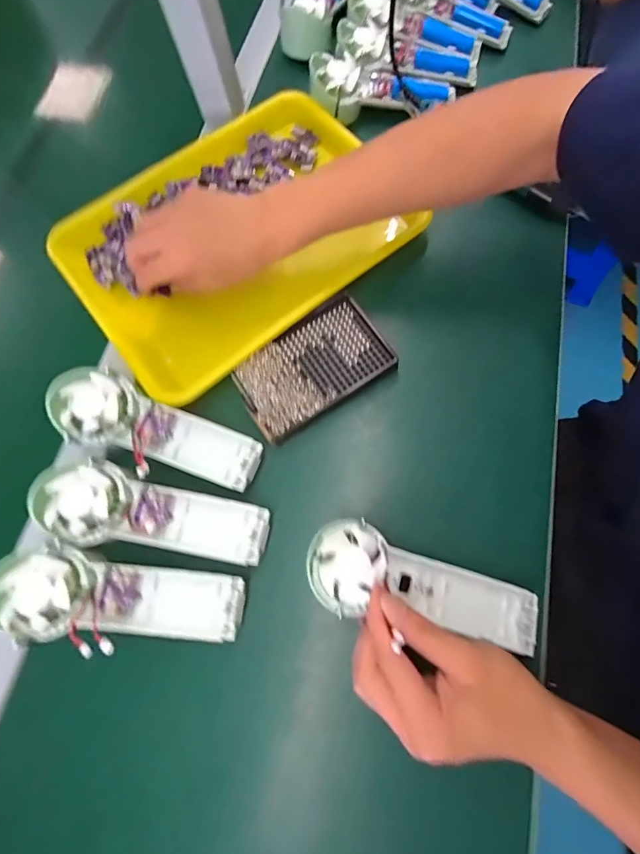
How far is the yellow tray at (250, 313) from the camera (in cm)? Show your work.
Opposite edges: (101, 333), (361, 143)
Actual size ≈ 35.0 cm
Apparent size = √((361 - 101)² + (333 - 143)²) = 322 px
Focal length ≈ 420 px
Depth = focal length · actual size / apparent size = 420 · 35.0 / 322 = 45.7 cm
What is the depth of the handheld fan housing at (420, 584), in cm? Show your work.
Opposite edges: (305, 559), (538, 607)
Actual size ≈ 18.0 cm
Apparent size = √((538 - 305)² + (607 - 559)²) = 238 px
Depth = focal length · actual size / apparent size = 420 · 18.0 / 238 = 31.8 cm
